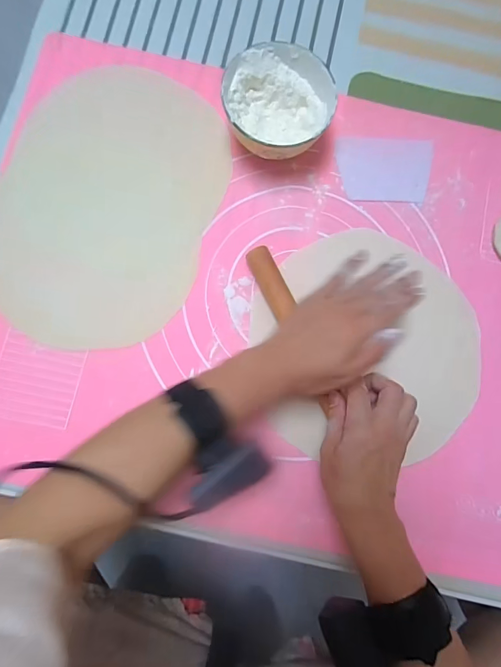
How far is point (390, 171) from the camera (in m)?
0.439
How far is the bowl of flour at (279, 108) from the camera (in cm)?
41.3
